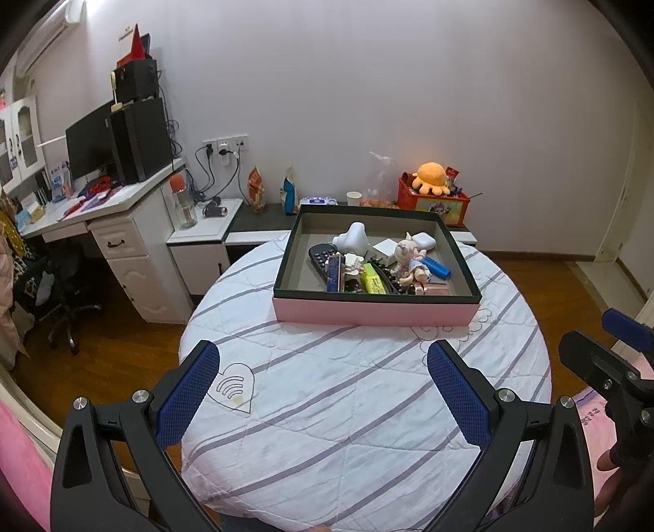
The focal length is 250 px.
Pixel (254, 57) is more remote from the camera than pixel (428, 326) by 49.7 cm.
Pixel (417, 181) is more remote from the camera than pixel (284, 376) by 81.5 cm.
Pixel (189, 162) is more remote from the camera than pixel (137, 373) by 19.8 cm.
Seen from the camera, pixel (243, 297) lies at a depth of 37.2 cm.
